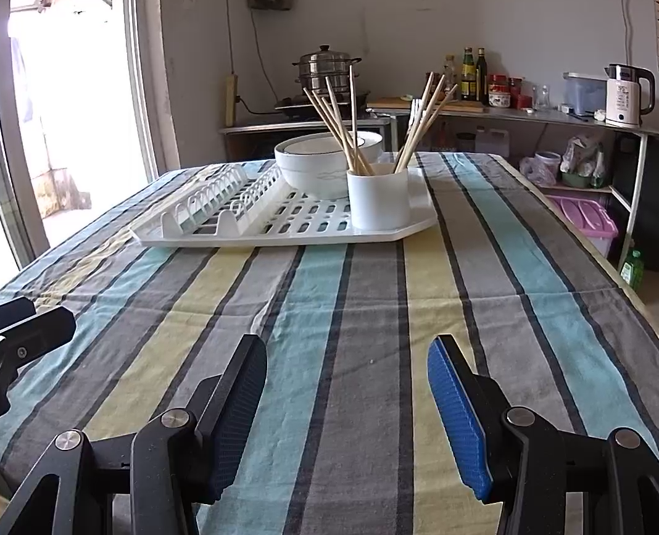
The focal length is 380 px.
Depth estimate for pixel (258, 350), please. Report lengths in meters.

It's about 0.114 meters away.

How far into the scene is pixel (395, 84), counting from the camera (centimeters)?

Pixel (395, 84) sits about 163.3 centimeters away.

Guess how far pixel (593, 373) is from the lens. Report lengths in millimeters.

Around 202 millimeters.

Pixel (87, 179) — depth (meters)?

Depth: 2.689 meters.

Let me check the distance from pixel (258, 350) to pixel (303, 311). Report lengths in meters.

I get 0.190 meters.

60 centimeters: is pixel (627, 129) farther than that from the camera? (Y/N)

Y.

